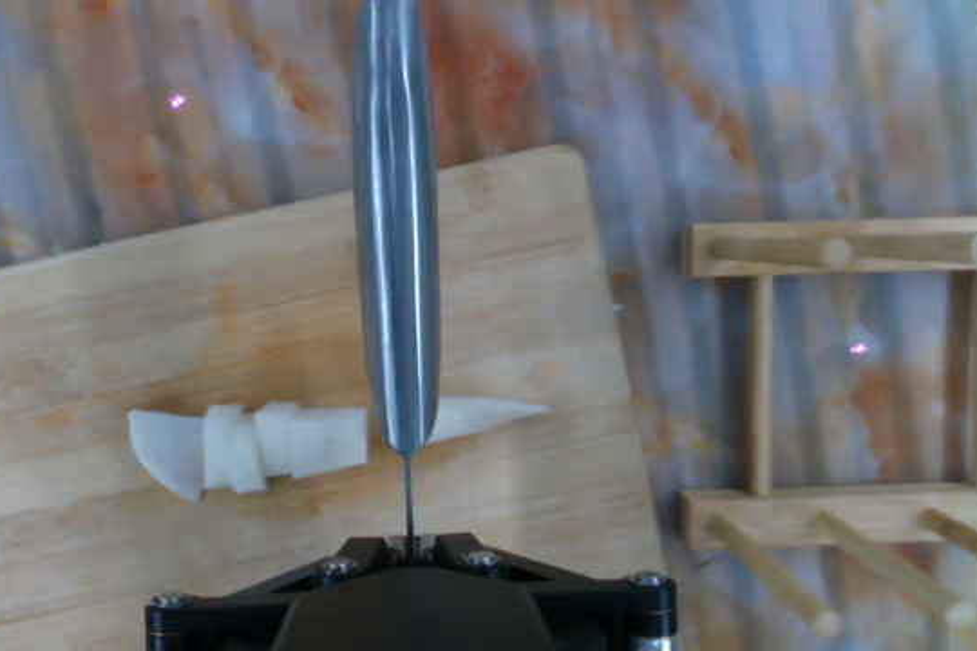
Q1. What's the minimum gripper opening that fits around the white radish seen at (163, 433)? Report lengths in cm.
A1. It's about 2.6 cm across.

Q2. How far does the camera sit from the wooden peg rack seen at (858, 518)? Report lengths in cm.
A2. It's about 34.3 cm away.

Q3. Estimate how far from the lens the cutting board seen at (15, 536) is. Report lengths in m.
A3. 0.339 m from the camera.

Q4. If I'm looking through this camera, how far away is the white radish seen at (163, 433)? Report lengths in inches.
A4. 12.9 in or so.

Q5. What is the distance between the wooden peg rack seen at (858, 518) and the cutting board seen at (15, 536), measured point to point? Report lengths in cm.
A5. About 35.1 cm, straight-line.

